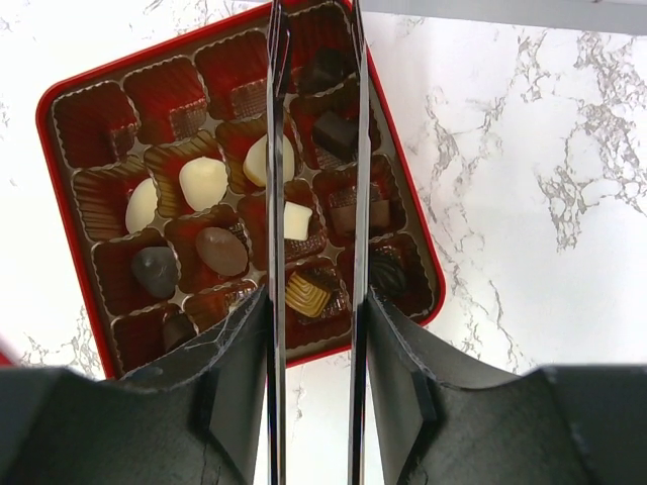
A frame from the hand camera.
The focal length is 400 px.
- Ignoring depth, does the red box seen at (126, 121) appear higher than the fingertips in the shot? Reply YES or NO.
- YES.
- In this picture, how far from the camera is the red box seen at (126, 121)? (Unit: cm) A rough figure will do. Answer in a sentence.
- The depth of the red box seen at (126, 121) is 25 centimeters.
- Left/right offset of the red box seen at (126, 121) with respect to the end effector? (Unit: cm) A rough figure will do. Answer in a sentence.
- The TCP must translate sideways to align with the red box seen at (126, 121), by 12 centimeters to the left.
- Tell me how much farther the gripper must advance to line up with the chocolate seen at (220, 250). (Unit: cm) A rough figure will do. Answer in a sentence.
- Looking down the gripper's axis, the fingertips are behind the chocolate seen at (220, 250) by 7 centimeters.
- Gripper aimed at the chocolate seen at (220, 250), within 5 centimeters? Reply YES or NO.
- NO
